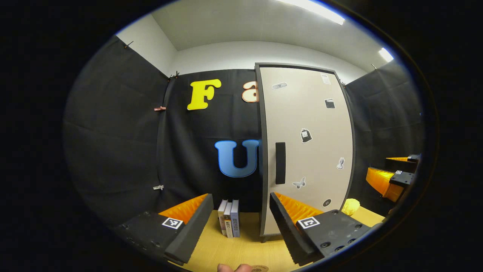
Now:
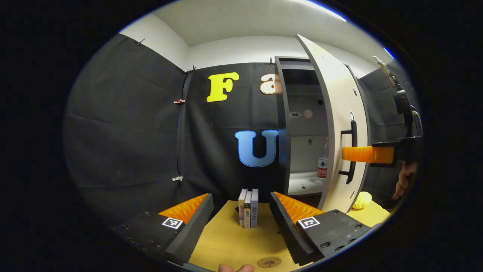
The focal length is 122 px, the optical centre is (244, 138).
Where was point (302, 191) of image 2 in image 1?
hidden
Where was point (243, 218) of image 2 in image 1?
[224, 228]
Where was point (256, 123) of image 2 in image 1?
[236, 132]
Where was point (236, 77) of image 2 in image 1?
[218, 84]
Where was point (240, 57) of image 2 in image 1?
[225, 63]
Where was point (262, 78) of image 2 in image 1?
[245, 86]
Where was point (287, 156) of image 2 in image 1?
[265, 167]
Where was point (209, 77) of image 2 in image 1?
[192, 83]
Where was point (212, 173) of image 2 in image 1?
[192, 183]
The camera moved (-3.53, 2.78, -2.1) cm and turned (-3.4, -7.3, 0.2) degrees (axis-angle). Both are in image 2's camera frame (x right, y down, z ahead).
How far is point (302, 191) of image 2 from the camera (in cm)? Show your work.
Match in image 1: hidden, so can't triangulate
Depth by eye ≈ 42.0 cm
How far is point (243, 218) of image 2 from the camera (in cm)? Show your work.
Match in image 1: (224, 228)
Lens distortion: too large to triangulate
Depth by eye ≈ 55.4 cm
